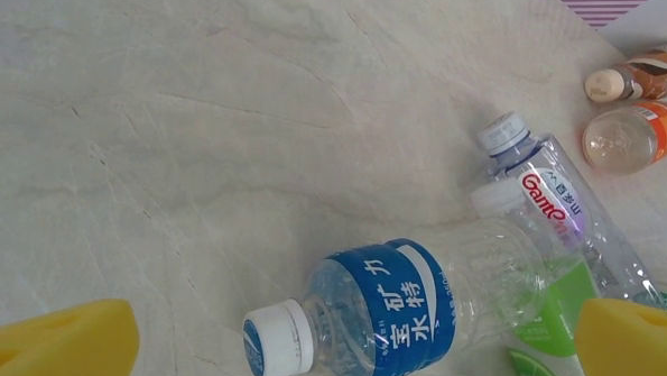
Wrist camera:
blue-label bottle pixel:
(376,318)
